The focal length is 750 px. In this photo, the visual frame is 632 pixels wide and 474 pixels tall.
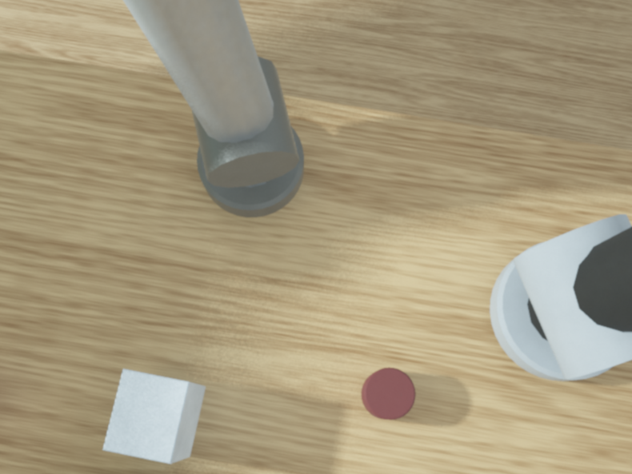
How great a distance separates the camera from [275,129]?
23.26 inches

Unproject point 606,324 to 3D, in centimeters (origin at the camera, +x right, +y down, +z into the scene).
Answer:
(21.6, 6.6, 56.1)

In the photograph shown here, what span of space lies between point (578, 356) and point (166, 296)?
14.48 inches

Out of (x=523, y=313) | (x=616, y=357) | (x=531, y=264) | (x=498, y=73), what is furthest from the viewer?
(x=498, y=73)

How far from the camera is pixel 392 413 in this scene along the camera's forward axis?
64.7 centimetres

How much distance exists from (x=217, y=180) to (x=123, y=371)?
0.170 meters

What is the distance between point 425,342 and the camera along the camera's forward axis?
0.702 metres

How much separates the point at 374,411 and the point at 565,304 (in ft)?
0.607

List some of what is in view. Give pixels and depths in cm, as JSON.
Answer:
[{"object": "cylinder", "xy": [388, 393], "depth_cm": 65.1}, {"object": "box", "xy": [154, 417], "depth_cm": 58.8}]

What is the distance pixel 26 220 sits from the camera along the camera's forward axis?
2.377 ft

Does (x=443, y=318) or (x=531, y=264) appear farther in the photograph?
(x=443, y=318)

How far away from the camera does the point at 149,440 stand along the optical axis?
0.584 metres

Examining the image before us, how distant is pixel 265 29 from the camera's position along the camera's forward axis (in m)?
1.437

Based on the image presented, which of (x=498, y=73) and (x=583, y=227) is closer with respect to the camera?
(x=583, y=227)

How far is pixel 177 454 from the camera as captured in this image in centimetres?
60.3

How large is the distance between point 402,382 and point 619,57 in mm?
1038

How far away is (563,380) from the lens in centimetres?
68.6

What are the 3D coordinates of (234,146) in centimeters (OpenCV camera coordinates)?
(-6.3, -7.0, 58.0)
